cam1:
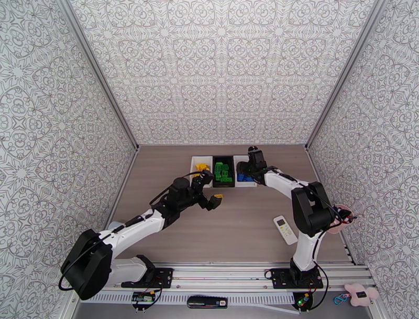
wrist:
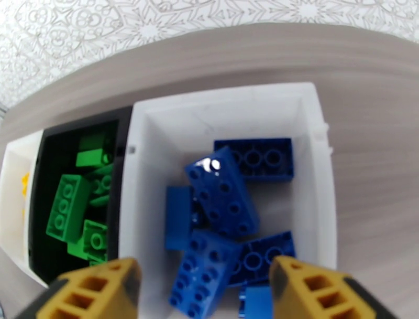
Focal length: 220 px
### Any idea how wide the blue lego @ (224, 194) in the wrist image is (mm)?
35

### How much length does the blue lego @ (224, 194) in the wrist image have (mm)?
62

